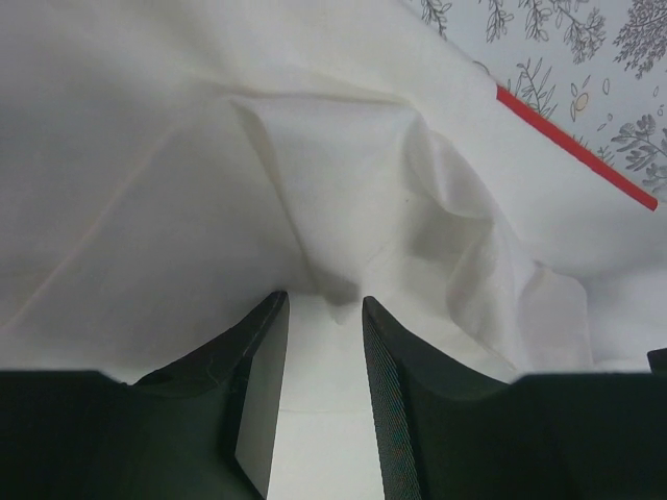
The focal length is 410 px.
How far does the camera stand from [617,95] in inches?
7.08

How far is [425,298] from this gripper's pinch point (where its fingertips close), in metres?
0.052

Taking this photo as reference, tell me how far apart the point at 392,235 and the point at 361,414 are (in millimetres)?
96

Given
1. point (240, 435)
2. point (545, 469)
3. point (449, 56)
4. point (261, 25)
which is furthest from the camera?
point (449, 56)

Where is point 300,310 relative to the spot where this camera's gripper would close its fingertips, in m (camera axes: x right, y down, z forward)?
(-0.008, 0.004, 0.006)

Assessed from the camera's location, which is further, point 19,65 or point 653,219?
point 653,219

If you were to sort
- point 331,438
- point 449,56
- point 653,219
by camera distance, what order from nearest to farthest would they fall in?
point 449,56 < point 331,438 < point 653,219

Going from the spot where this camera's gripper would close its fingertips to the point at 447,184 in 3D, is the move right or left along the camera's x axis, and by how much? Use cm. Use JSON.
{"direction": "right", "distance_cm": 4.3}

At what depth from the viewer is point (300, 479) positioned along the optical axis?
0.203m

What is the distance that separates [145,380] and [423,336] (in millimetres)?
142

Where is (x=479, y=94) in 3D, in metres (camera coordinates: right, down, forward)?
(0.051, -0.053, 0.134)

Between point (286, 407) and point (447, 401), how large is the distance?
0.140 metres

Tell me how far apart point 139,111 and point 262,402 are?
79 millimetres

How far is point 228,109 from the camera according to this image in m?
0.108

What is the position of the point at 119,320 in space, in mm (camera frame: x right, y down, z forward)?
(-63, 20, 125)

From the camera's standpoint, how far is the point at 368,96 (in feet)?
0.407

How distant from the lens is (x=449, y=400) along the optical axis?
0.046 metres

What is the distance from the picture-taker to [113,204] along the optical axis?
109 mm

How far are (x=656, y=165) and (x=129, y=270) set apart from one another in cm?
27.1

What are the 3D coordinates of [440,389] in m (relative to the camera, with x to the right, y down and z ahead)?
(0.018, 0.021, 0.065)

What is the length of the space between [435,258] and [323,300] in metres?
0.047

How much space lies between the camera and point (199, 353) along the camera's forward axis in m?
0.090

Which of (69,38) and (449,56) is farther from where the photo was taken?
(449,56)

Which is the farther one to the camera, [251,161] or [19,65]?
[251,161]

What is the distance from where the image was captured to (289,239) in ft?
0.444

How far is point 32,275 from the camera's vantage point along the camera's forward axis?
0.110 meters

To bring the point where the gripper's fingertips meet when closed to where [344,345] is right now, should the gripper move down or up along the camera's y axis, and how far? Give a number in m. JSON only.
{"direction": "down", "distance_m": 0.020}
